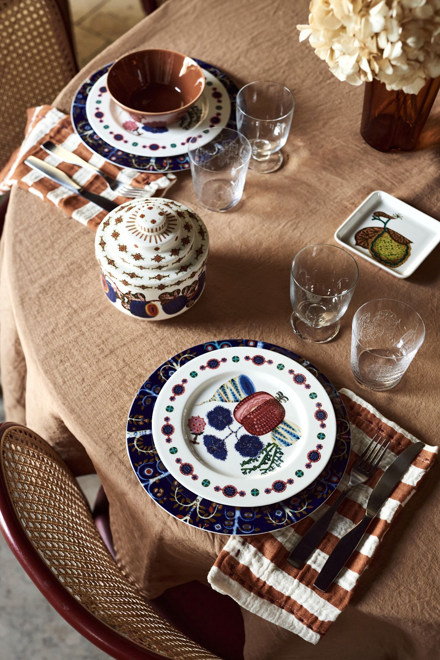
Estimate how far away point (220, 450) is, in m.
0.673
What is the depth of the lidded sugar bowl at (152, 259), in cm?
76.2
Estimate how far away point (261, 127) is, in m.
1.029
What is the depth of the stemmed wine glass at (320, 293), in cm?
84.7
